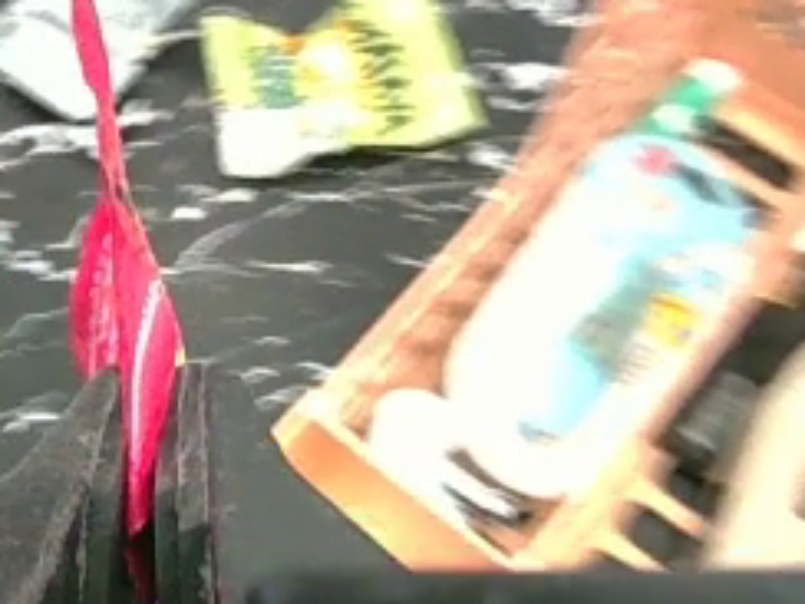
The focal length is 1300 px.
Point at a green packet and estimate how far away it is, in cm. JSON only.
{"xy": [377, 80], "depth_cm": 55.7}
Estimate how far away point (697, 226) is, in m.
0.513
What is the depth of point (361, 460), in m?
0.401
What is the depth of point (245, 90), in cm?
56.0
